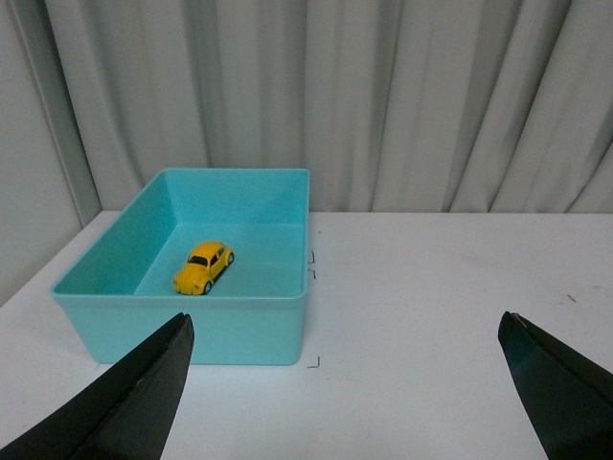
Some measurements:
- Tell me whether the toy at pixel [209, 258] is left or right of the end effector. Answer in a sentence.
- With the gripper as reference, the toy at pixel [209, 258] sits to the left.
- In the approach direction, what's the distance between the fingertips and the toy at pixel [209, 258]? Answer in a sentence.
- Depth-wise, along the approach, the toy at pixel [209, 258] lies in front of the fingers by 0.33 m.
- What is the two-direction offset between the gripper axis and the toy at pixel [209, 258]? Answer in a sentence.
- In the gripper's own frame, pointing the fingers straight at the toy at pixel [209, 258] calls for a shift of 0.13 m to the left and 0.20 m down.
